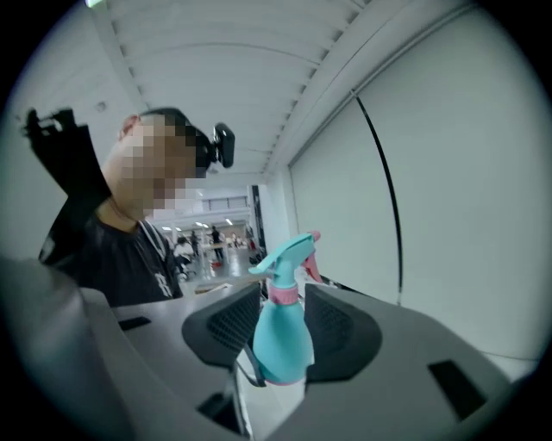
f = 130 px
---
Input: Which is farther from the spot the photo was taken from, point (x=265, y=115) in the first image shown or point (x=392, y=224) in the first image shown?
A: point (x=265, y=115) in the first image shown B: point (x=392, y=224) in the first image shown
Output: A: point (x=265, y=115) in the first image shown
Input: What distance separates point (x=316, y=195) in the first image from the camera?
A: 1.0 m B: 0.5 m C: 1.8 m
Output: C: 1.8 m
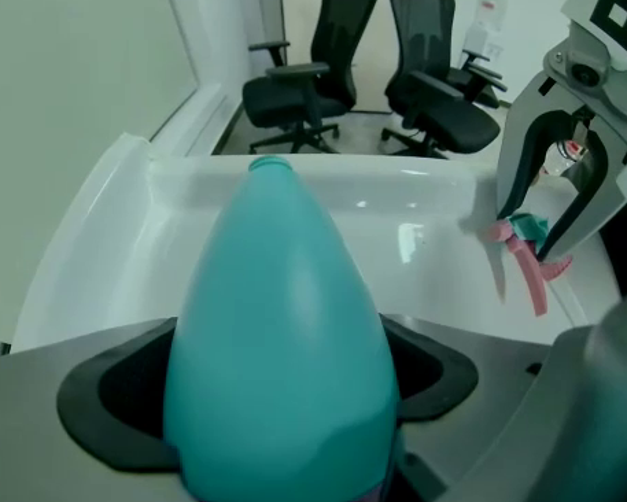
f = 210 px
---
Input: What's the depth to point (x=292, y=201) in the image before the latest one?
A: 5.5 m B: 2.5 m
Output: B: 2.5 m
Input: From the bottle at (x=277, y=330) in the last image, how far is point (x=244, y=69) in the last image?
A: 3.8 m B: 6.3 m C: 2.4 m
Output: C: 2.4 m
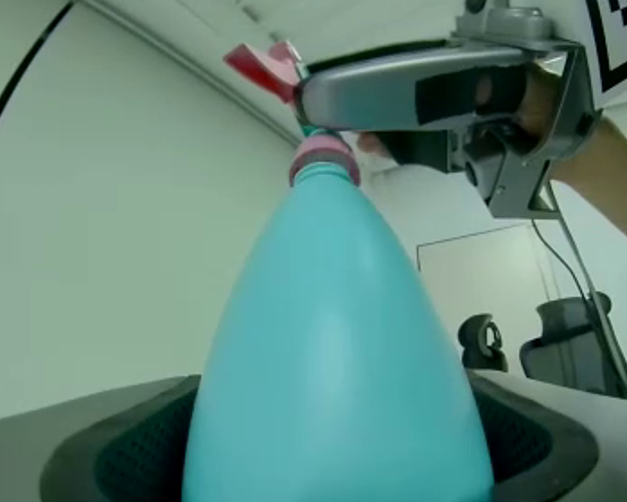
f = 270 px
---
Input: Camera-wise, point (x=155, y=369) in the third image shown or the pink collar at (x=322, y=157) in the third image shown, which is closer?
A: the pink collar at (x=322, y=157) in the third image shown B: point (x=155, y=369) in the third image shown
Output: A: the pink collar at (x=322, y=157) in the third image shown
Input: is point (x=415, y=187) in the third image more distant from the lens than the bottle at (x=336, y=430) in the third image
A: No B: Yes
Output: B: Yes
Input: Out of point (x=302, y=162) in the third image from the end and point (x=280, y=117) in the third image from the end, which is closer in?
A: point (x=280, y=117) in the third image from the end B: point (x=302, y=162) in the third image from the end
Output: A: point (x=280, y=117) in the third image from the end
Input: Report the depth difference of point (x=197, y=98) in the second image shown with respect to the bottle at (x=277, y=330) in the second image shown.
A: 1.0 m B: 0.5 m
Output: A: 1.0 m
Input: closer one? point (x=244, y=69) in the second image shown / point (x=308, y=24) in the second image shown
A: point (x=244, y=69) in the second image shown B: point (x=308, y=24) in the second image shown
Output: B: point (x=308, y=24) in the second image shown
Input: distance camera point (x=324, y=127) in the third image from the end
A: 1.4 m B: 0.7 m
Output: A: 1.4 m
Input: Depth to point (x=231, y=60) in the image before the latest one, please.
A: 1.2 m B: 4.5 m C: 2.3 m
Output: A: 1.2 m
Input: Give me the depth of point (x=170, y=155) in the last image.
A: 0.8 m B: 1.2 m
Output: B: 1.2 m
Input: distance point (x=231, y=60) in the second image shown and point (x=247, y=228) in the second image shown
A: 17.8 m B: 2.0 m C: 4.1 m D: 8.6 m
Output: B: 2.0 m
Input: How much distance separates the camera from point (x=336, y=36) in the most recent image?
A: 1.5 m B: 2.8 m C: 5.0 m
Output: A: 1.5 m
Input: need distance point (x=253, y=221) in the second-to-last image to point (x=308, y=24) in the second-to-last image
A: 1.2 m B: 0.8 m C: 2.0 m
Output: C: 2.0 m
